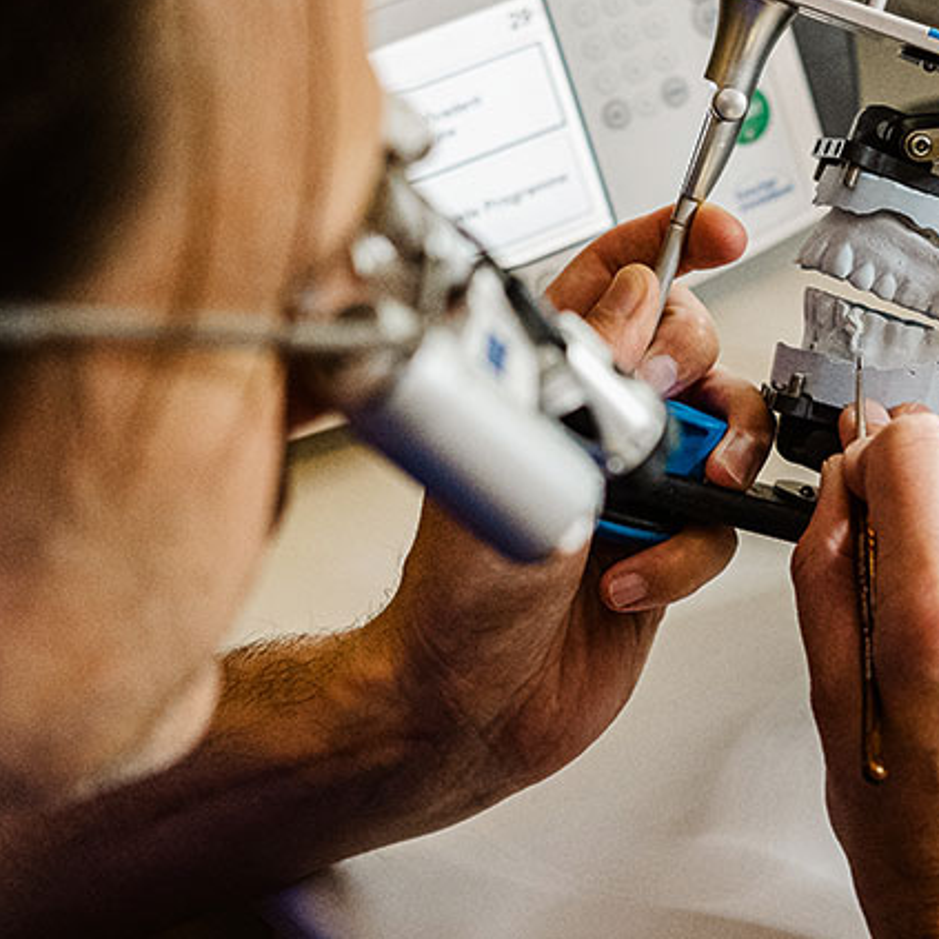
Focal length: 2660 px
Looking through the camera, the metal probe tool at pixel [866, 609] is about 78 centimetres away.
